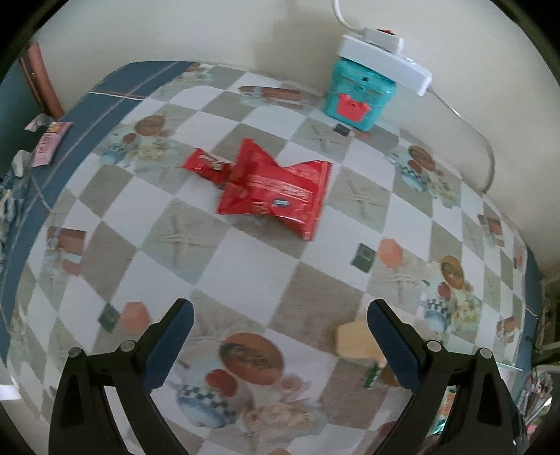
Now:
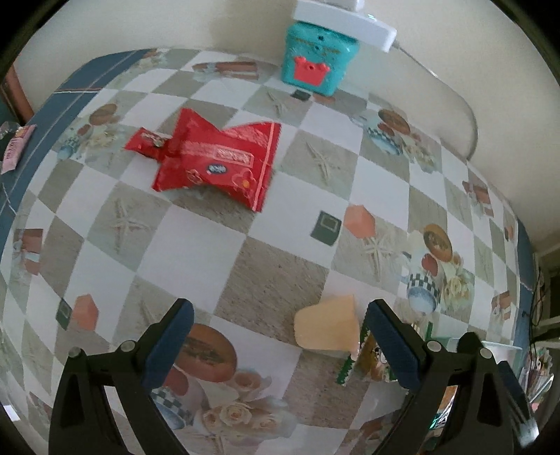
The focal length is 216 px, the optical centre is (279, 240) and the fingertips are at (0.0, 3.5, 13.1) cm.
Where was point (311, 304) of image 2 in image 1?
[349, 321]
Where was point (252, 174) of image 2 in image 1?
[308, 208]
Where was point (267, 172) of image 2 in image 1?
[319, 207]
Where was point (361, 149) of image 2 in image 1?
[393, 186]
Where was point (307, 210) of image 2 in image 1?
[349, 241]
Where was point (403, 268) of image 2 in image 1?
[422, 294]
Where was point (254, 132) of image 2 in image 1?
[311, 170]
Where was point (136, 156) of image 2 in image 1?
[192, 175]
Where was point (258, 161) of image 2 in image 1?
[314, 198]
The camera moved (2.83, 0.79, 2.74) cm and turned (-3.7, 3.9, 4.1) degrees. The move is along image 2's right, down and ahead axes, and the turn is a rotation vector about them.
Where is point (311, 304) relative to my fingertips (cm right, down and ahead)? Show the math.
Match in image 1: (349, 321)
Lens distortion: too large to triangulate
Estimated depth: about 14.5 cm
Right of the camera: about 2.3 cm
Down from the camera: about 4.5 cm
Offset = (right, down, depth) - fingertips = (2.3, 4.5, 14.5) - (0.0, 3.5, 13.1) = (2.3, 1.0, 1.4) cm
Between the fingers? maybe
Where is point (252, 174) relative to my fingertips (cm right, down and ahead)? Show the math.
Match in image 1: (308, 208)
Lens distortion: small
With the camera's turn undone = (308, 208) rotated by (3.7, -3.9, -4.1) degrees = (291, 192)
Shift in x = 291 - 252 = 39 px
Pixels from centre = 291 - 279 = 12 px
Depth = (focal length * move right - pixels from centre * move ahead) / shift = (216 * 2.83 - 12 * 2.74) / 39 = (611.28 - 32.88) / 39 = 578.4 / 39 = 14.8 cm
Right of the camera: about -1.9 cm
Down from the camera: about -4.8 cm
Offset = (right, down, depth) - fingertips = (-1.9, -4.8, 14.8) - (0.0, 3.5, 13.1) = (-1.9, -8.3, 1.7) cm
Between the fingers? no
